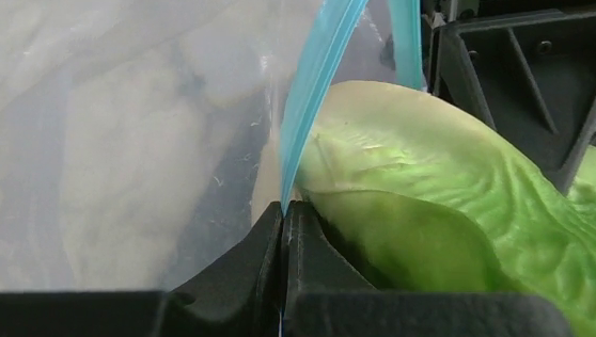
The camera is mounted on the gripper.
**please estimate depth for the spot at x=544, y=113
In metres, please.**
approx. 0.155 metres

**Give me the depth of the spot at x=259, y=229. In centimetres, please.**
approx. 11.5 centimetres

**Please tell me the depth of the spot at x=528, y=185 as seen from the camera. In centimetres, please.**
approx. 11.2 centimetres

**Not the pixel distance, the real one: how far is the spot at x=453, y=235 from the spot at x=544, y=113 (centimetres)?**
approx. 8.2 centimetres

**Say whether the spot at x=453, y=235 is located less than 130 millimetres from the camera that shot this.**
yes

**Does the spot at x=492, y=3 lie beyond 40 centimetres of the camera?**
no

